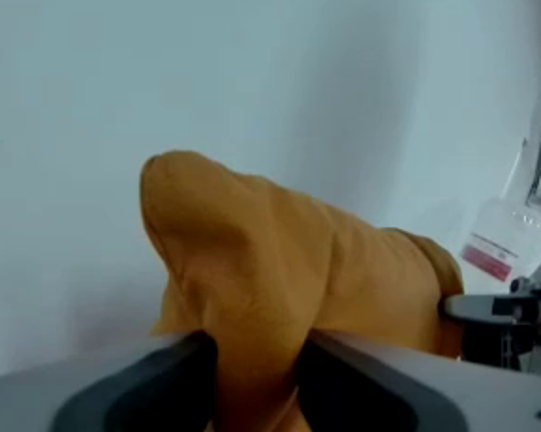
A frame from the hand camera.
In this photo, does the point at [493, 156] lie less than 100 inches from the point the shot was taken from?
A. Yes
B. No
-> A.
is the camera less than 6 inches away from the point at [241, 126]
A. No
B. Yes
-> A.
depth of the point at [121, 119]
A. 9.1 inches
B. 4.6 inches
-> A.
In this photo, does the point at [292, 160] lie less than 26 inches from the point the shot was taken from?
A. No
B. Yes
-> B.
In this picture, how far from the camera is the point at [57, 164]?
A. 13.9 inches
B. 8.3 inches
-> B.
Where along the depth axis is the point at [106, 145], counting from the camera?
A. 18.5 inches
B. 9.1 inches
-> B.
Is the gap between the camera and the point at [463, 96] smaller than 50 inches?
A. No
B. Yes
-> B.
